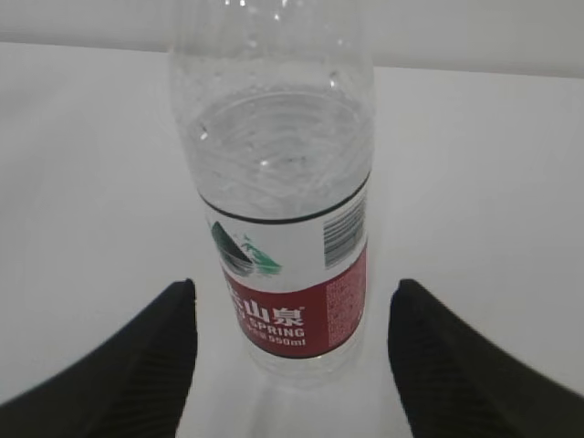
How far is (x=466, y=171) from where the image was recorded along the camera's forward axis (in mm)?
329

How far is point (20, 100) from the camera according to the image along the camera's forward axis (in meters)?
0.456

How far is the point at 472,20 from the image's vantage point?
408 millimetres

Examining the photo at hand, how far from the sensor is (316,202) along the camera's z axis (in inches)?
5.40

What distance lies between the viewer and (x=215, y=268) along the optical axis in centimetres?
28.2

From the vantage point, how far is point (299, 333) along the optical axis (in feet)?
0.605

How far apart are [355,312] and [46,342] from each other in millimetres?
178

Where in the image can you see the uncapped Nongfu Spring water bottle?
(278, 197)

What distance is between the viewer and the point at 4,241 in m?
0.315

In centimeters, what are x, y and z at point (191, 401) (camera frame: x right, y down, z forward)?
(-5.1, 9.8, 22.3)

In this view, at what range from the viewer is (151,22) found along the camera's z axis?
19.56 inches

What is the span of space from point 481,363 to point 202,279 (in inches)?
8.53

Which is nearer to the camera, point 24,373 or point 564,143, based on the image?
point 24,373

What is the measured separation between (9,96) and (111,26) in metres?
0.135

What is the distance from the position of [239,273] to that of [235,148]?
0.056 m

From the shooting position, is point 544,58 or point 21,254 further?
point 544,58

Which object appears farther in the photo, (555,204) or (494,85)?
(494,85)

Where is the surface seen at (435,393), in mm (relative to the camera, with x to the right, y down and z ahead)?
(28, 38, 90)
